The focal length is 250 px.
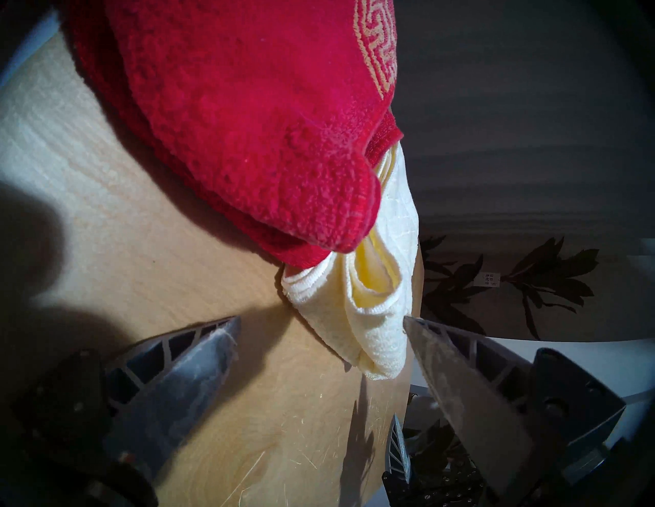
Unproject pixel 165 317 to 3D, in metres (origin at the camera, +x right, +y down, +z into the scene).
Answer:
(-0.058, 0.024, 0.086)

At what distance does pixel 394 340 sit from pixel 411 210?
0.15 meters

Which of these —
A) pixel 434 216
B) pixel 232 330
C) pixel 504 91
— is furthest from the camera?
pixel 434 216

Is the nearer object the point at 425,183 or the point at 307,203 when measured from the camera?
the point at 307,203

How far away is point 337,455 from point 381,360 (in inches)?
5.80

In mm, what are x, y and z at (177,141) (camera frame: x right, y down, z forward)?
(-39, -29, 61)

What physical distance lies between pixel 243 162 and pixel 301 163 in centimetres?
1.8

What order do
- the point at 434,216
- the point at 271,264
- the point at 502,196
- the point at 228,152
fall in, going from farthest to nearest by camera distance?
1. the point at 434,216
2. the point at 502,196
3. the point at 271,264
4. the point at 228,152

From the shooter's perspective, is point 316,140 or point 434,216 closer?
point 316,140

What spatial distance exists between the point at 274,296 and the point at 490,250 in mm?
1578

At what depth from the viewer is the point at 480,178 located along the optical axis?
101.5cm

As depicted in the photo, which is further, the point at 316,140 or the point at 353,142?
the point at 353,142

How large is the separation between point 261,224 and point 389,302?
0.07 m

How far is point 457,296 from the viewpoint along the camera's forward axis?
1290 mm

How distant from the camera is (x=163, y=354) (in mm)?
69

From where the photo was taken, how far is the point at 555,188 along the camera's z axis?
0.91 metres

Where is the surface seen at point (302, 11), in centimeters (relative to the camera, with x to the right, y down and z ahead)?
(-0.8, -8.9, 7.7)

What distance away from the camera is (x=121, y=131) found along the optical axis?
0.227 ft

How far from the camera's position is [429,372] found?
89mm

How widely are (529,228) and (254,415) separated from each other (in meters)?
1.51

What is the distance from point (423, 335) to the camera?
0.313 feet

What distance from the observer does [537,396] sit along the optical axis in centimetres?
4.7

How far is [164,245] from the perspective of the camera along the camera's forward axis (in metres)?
0.09
